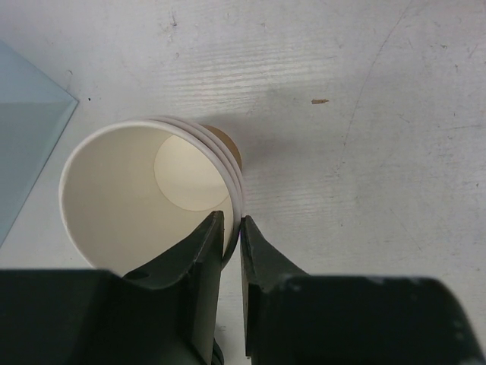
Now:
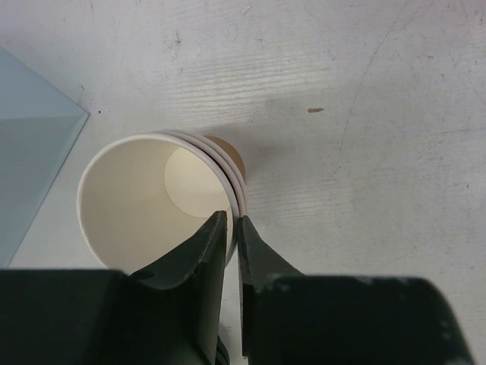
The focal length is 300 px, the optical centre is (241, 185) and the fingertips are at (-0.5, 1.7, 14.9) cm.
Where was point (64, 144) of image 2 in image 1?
[51, 133]
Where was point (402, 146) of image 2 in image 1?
[410, 141]
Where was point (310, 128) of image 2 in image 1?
[313, 120]
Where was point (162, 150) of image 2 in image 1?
[153, 138]
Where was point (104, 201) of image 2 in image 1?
[89, 196]
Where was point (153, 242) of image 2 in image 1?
[142, 238]
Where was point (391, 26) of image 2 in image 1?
[403, 12]
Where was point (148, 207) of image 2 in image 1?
[139, 202]
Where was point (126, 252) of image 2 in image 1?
[113, 251]
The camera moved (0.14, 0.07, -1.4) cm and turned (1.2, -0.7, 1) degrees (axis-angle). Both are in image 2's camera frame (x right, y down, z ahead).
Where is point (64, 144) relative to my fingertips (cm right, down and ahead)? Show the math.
Same point in image 1: (51, 133)
Lens distortion: small
With the camera's turn undone = (51, 133) rotated by (-1.2, 0.7, -1) degrees = (56, 143)
Parallax in x = 56 - 64 = -8 px, too small to triangulate
Depth ≈ 26.3 cm
Right of the camera ≈ -15.8 cm
Down from the camera ≈ -3.7 cm
Offset = (right, down, depth) - fingertips = (-15.8, -3.7, 26.3) - (-0.5, 1.7, 14.9) = (-15.3, -5.4, 11.4) cm
Would closing now pinch that exact spot? no
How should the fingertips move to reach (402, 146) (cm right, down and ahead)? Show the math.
Same point in image 1: (410, 141)
Lens distortion: small
With the camera's turn undone = (410, 141) rotated by (-1.2, 0.7, -1) degrees = (414, 144)
Parallax in x = 414 - 402 = 12 px
Pixels from centre = 414 - 241 = 173 px
Depth = (focal length × move right - pixels from centre × move ahead) / parallax = (300 × 0.14 - 173 × (-1.4)) / 12 = (42 - (-242.2)) / 12 = 284.2 / 12 = 23.7 cm
Right of the camera ≈ 12.9 cm
Down from the camera ≈ -3.2 cm
Offset = (right, down, depth) - fingertips = (12.9, -3.2, 23.7) - (-0.5, 1.7, 14.9) = (13.4, -4.9, 8.8) cm
Would closing now pinch that exact spot? no
